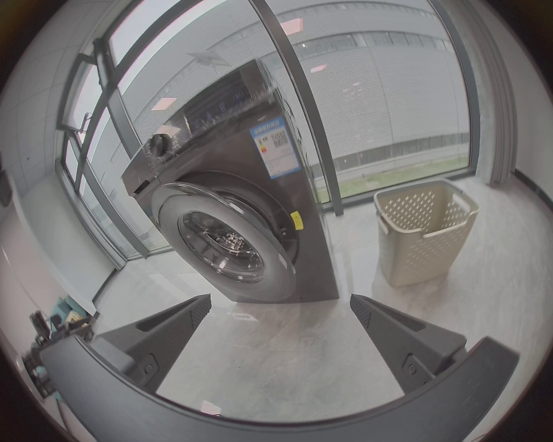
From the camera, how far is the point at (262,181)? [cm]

32.1 cm.

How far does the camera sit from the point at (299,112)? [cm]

76.5 cm.

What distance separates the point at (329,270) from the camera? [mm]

469 mm.

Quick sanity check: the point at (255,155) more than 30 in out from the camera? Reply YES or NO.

NO.

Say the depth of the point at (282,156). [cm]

28.2 cm.

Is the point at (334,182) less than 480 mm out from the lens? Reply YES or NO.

NO.

